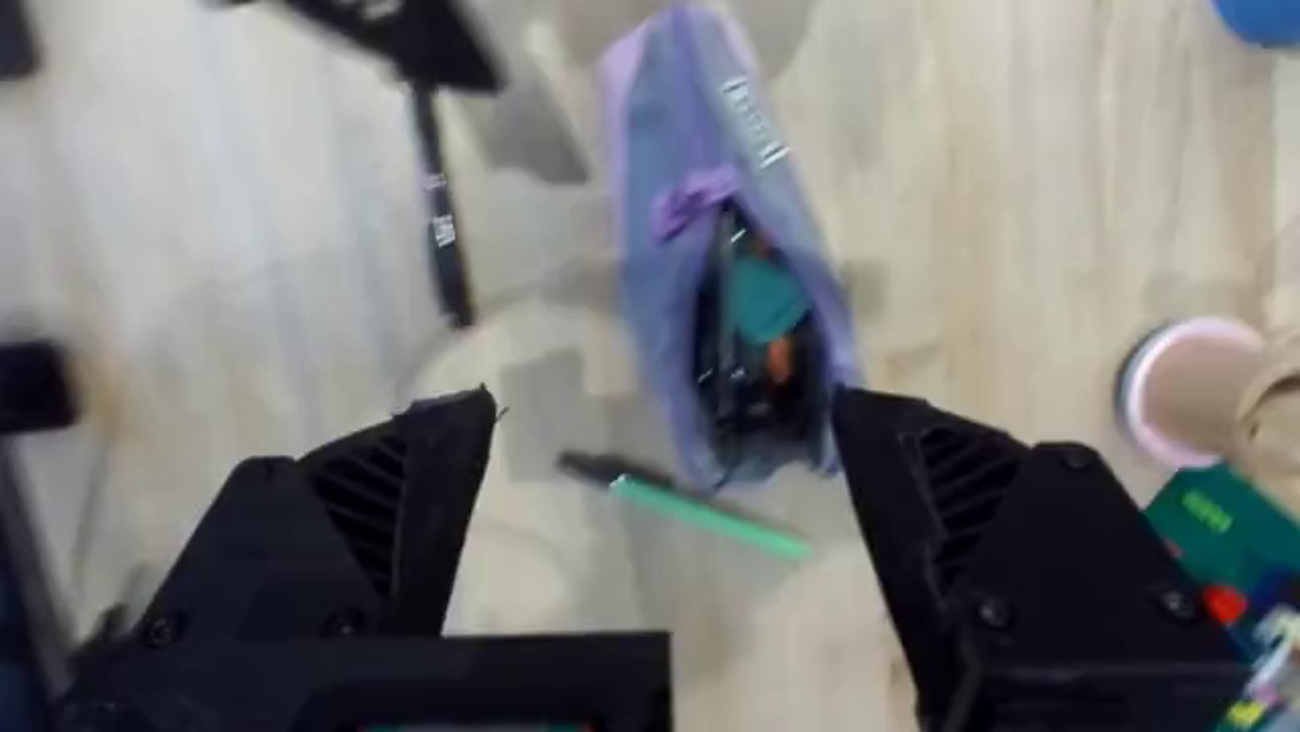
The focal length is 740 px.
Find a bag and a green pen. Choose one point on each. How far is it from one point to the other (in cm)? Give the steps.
Bag: pixel (734, 295), depth ≈ 35.4 cm
Green pen: pixel (606, 470), depth ≈ 39.8 cm
Offset in the image plane ≈ 11.1 cm
Depth offset = 39.8 − 35.4 = 4.4 cm
Straight-line distance = √(offset in the image plane² + depth offset²) = √(11.1² + 4.4²) = 11.9 cm
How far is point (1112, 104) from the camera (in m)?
0.379
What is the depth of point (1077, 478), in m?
0.133
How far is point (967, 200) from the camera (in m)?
0.385
